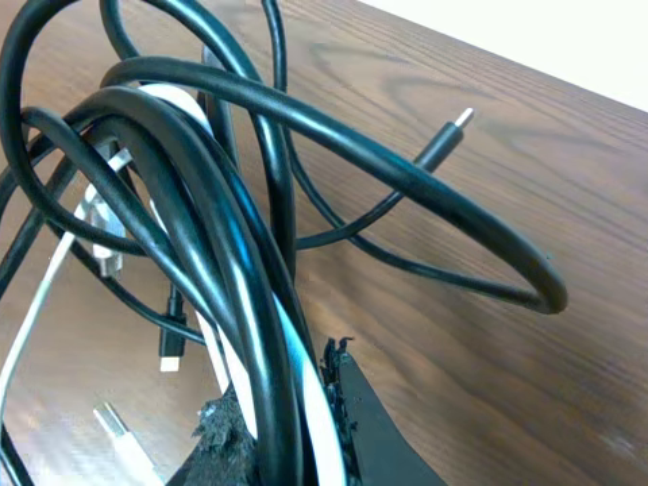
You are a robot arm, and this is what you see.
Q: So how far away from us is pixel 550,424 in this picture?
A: 28.3 cm
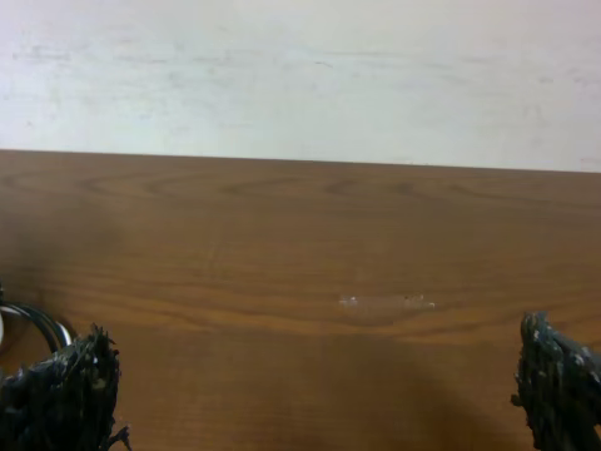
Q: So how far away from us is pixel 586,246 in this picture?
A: 42.2 cm
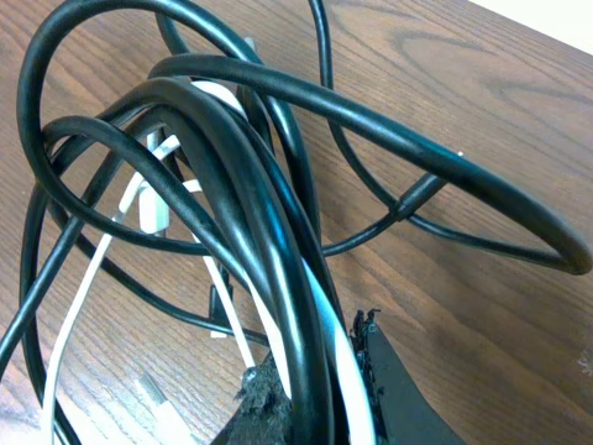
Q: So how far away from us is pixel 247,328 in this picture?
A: 26.6 cm
